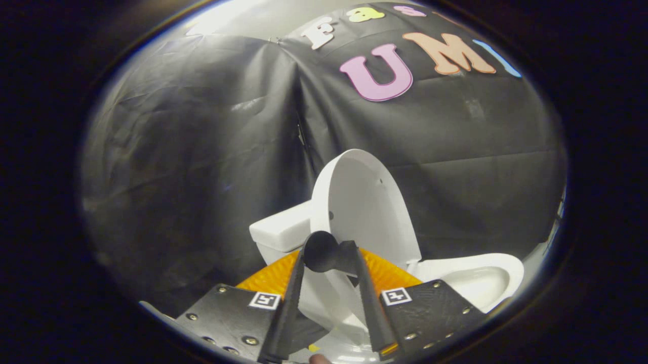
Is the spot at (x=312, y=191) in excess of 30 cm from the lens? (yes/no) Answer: yes
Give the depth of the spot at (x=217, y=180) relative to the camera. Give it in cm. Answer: about 46.2 cm
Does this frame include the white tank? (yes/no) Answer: yes
